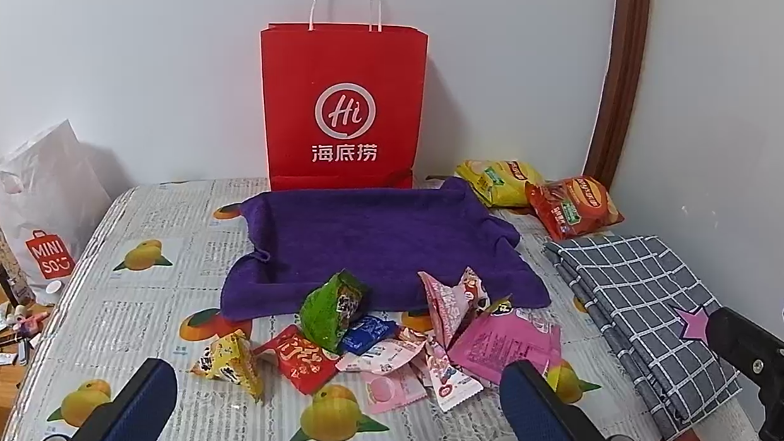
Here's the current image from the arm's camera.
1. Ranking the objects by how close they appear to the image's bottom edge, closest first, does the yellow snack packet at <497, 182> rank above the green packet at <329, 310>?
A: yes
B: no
B
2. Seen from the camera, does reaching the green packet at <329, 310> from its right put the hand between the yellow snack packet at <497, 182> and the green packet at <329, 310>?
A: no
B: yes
B
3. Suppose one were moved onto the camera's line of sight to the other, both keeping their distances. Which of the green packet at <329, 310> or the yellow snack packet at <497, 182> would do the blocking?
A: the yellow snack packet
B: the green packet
B
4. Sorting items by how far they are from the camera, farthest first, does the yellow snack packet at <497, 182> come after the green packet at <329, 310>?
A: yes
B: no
B
